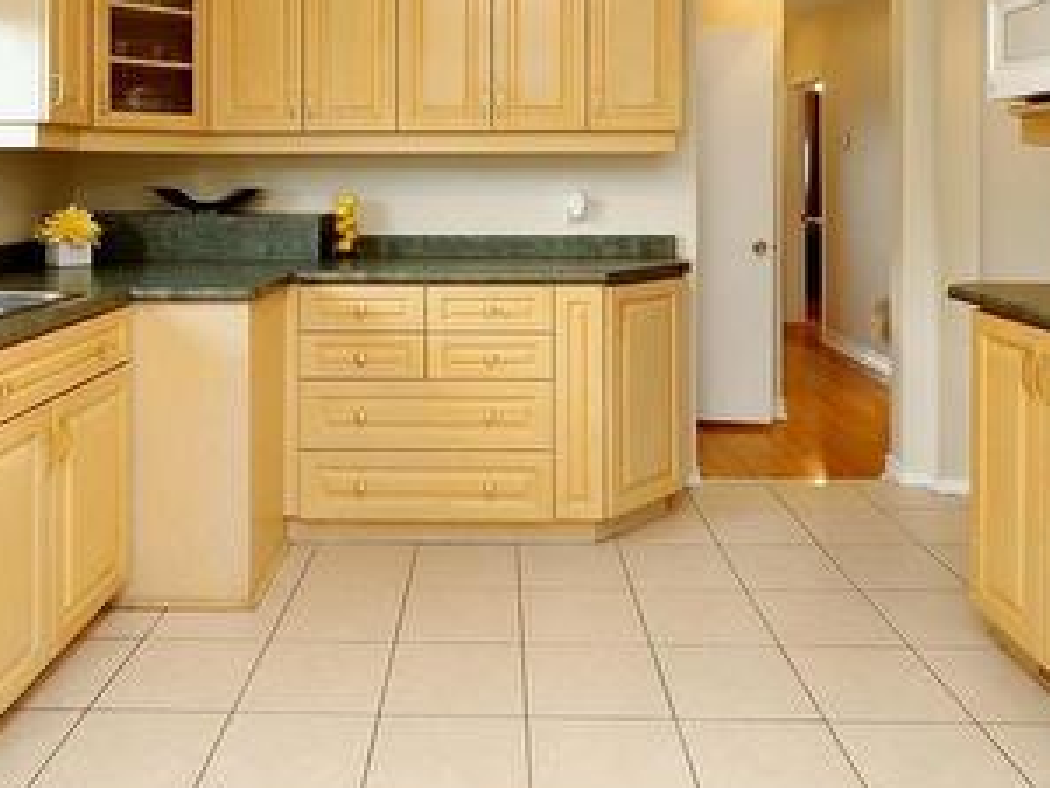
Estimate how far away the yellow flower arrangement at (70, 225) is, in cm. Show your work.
Edge pixels: (37, 227), (103, 231)
Actual size ≈ 22.1 cm
Apparent size = √((103 - 37)² + (231 - 227)²) = 66 px
Focal length ≈ 1110 px
Distance = focal length · actual size / apparent size = 1110 · 22.1 / 66 = 371.7 cm
